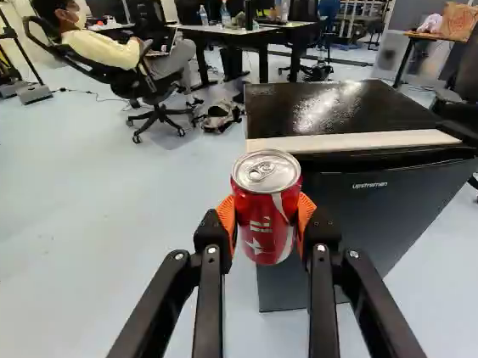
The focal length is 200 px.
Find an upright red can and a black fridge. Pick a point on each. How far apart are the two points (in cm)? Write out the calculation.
Upright red can: at (266, 209), depth ~ 15.6 cm
Black fridge: at (352, 209), depth ~ 44.2 cm
Offset across the image ~ 19.6 cm
Depth offset = 44.2 - 15.6 = 28.6 cm
Straight-line distance = sqrt(offset across the image**2 + depth offset**2) = sqrt(19.6**2 + 28.6**2) = 34.7 cm
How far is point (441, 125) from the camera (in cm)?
43.1
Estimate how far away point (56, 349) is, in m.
0.727
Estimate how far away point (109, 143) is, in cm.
184.2
